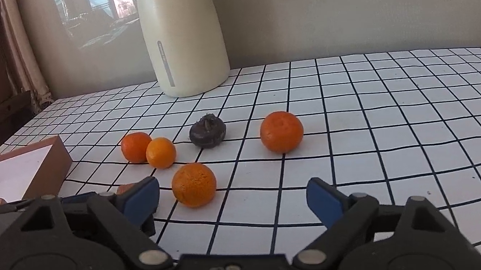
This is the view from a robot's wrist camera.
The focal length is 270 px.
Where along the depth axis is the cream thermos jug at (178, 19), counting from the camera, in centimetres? 39.7 centimetres.
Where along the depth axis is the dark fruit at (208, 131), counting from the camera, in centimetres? 30.1 centimetres.
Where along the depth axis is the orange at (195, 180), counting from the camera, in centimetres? 21.9 centimetres.
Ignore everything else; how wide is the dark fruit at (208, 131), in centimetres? 4.1 centimetres.
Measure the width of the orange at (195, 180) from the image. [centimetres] 3.8 centimetres.
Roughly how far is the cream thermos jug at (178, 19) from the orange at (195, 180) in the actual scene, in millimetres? 277 millimetres.
